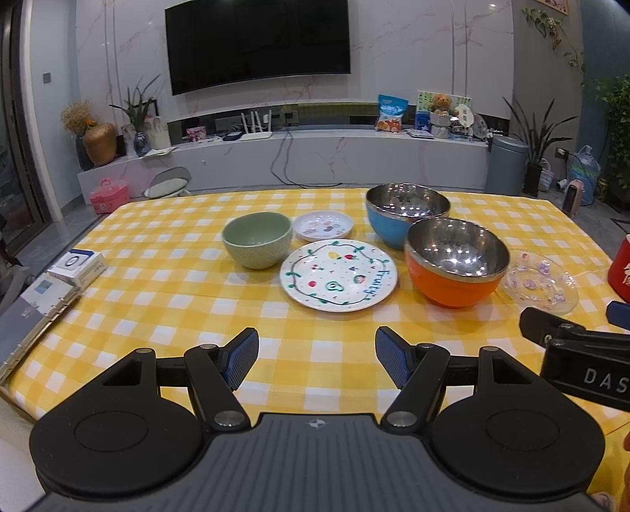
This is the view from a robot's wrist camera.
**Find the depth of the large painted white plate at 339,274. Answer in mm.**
362 mm

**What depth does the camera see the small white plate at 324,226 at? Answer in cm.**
46.9 cm

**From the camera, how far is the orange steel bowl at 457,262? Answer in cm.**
32.3 cm

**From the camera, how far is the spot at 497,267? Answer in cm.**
28.4 cm

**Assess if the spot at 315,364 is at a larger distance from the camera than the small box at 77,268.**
no

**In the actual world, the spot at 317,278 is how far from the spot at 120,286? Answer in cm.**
29.3 cm

